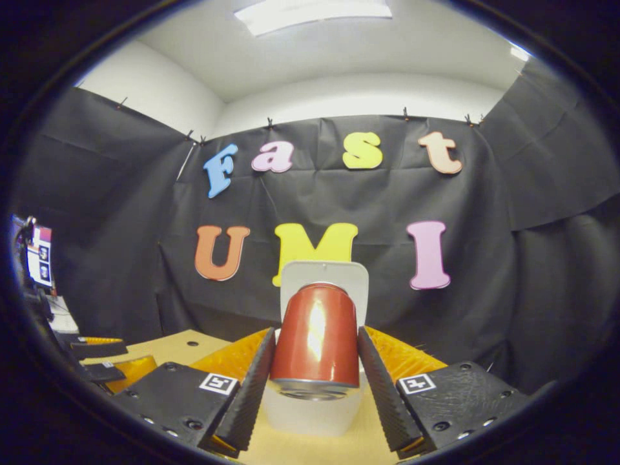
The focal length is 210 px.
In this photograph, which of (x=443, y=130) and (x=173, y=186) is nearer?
(x=443, y=130)

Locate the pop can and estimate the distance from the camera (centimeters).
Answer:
(318, 341), 10.5 centimeters

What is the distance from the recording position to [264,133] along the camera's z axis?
111.3cm

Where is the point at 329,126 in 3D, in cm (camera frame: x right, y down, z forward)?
(9.8, -67.3, 100.7)

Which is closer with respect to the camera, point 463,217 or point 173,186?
point 463,217

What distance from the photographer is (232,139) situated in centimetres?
114.5

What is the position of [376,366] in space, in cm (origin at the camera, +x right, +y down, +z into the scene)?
(3.2, 7.4, 7.6)

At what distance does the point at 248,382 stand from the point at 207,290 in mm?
987

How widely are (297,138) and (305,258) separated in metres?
0.741

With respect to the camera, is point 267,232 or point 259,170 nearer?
point 267,232

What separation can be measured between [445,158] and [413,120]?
1.092 ft

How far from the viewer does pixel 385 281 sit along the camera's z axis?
728 mm

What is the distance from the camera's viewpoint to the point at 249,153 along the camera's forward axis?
1.080 m

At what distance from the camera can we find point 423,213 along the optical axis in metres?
0.749

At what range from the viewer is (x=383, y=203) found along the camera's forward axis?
826 mm

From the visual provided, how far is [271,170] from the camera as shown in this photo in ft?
3.280

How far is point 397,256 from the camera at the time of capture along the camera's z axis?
74.2 cm

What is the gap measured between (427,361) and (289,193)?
0.921 meters
